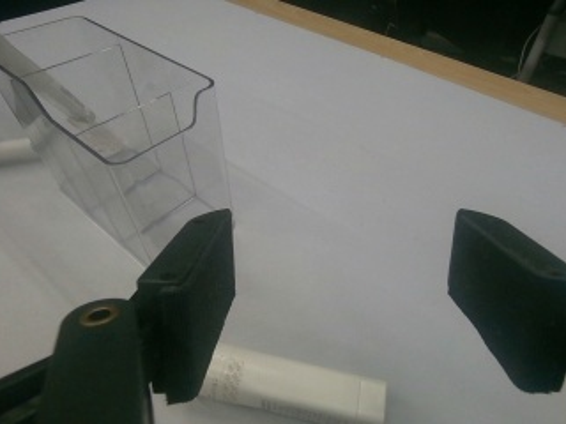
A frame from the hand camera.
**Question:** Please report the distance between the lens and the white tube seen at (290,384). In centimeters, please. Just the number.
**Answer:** 16.3

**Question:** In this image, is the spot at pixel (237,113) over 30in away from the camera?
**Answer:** nope

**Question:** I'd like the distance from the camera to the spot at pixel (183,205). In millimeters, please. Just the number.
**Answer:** 206

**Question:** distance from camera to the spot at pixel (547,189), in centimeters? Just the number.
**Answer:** 27.9

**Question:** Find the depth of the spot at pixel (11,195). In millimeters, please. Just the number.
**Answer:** 278

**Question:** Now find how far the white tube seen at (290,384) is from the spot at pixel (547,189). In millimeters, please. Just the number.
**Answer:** 245

